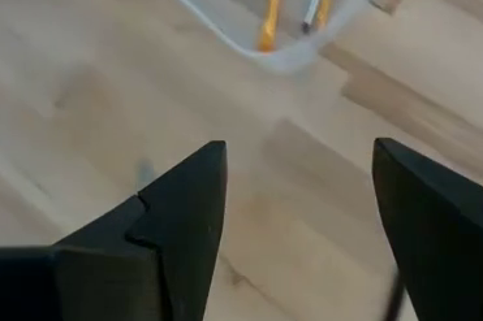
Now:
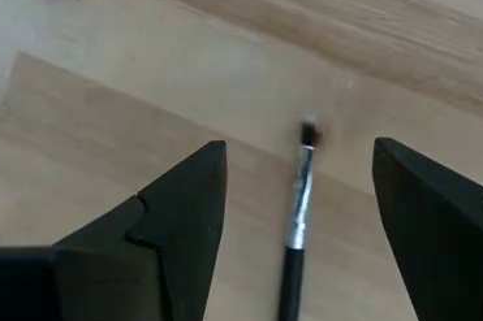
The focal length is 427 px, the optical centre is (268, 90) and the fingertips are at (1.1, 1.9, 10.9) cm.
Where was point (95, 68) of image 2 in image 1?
[320, 133]
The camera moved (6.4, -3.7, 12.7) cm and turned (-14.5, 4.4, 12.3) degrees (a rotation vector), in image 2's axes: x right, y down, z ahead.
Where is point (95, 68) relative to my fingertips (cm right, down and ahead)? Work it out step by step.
In image 1: (320, 133)
Lens distortion: small
With the camera's turn undone = (320, 133) rotated by (14.5, -4.4, -12.3) degrees = (284, 16)
Shift in x = 284 - 95 = 189 px
Pixels from centre = 284 - 268 = 16 px
Depth = (focal length * move right - pixels from centre * move ahead) / shift = (427 * 6.4 - 16 * 12.7) / 189 = (2732.8 - 203.2) / 189 = 2529.6 / 189 = 13.4 cm
Right of the camera = (x - centre x) * depth / focal length = (95 - 268) * 13.4 / 427 = -5.4 cm
Down from the camera = (y - centre y) * depth / focal length = (68 - 90) * 13.4 / 427 = -0.7 cm
Offset = (right, down, depth) - fingertips = (-5.4, -0.7, 13.4) - (1.1, 1.9, 10.9) = (-6.5, -2.6, 2.5) cm
Is that point where the fingertips would close? no
